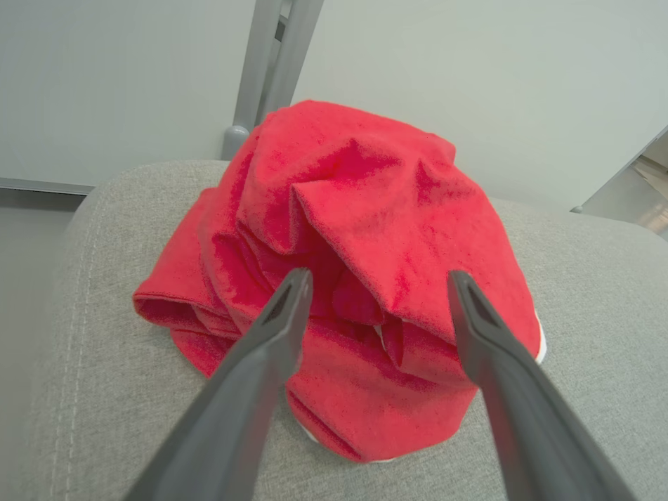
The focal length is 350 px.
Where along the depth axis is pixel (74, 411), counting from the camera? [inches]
Around 6.9 in.
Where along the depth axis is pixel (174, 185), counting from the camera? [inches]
Around 11.1 in.
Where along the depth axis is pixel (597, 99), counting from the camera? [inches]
Around 26.7 in.
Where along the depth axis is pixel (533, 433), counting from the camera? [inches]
Around 2.3 in.
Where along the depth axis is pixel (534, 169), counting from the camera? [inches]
Around 31.9 in.
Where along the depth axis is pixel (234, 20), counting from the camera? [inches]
Around 17.8 in.
